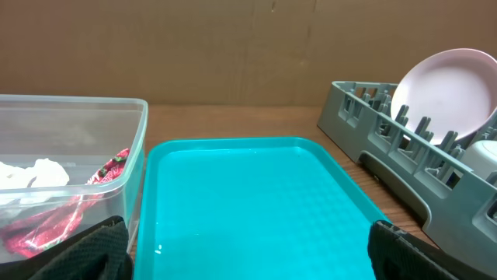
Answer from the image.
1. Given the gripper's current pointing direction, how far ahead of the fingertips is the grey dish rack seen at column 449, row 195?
Roughly 6.8 inches
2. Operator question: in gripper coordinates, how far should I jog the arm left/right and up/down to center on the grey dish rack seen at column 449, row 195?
Right by 9.5 inches, down by 4.7 inches
